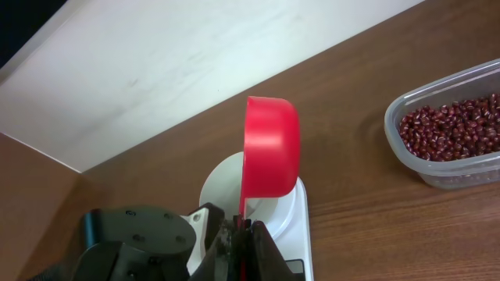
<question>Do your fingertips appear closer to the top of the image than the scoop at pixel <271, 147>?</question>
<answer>no</answer>
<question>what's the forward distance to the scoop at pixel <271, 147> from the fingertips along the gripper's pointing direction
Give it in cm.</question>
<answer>2.3 centimetres</answer>
